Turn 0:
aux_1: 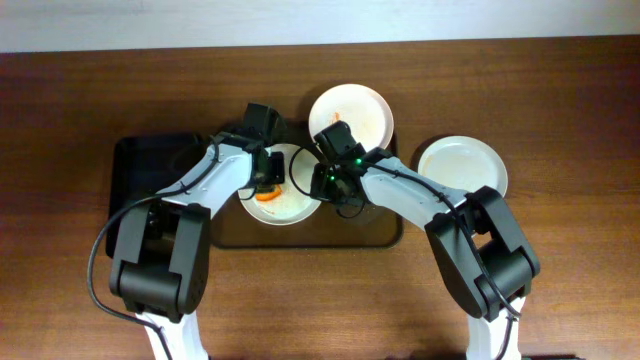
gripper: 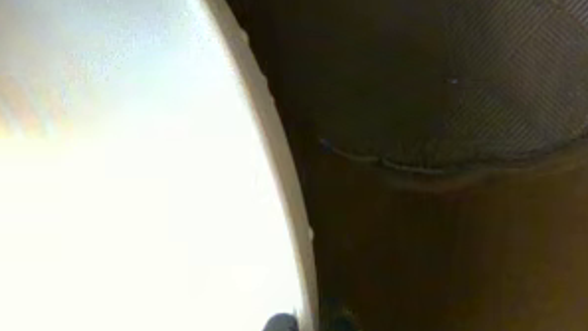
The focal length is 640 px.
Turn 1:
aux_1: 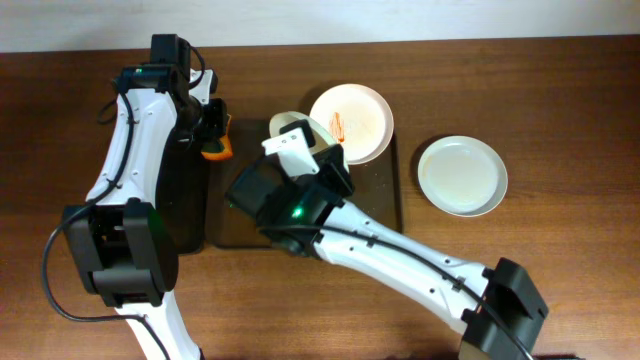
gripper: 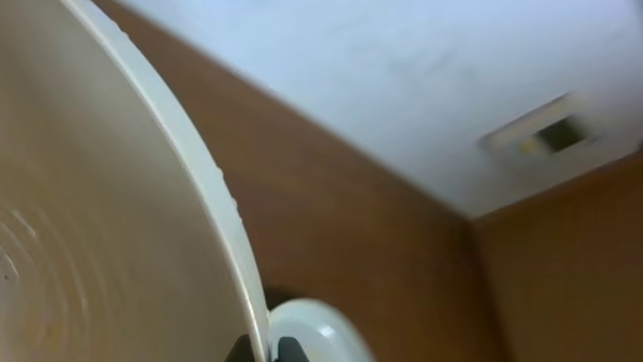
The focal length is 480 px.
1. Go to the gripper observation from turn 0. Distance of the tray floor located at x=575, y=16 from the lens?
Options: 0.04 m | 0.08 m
0.08 m
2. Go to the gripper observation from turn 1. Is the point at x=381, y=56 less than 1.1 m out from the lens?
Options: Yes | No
Yes
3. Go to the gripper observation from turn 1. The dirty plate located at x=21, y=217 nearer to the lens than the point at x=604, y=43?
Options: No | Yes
Yes
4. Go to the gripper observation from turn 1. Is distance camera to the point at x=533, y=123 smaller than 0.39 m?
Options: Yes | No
No
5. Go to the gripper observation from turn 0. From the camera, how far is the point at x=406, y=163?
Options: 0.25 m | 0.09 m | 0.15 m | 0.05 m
0.09 m
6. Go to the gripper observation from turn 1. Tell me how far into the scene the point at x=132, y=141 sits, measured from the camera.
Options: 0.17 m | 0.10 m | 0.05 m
0.10 m
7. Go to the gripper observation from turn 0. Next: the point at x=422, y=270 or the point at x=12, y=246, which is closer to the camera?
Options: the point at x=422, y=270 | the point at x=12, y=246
the point at x=422, y=270
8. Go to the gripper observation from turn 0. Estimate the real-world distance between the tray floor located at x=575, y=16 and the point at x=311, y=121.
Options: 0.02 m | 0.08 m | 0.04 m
0.04 m
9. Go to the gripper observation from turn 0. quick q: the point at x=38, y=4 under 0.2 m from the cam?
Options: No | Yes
Yes
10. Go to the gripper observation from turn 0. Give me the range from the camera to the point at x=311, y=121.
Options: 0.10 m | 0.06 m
0.10 m
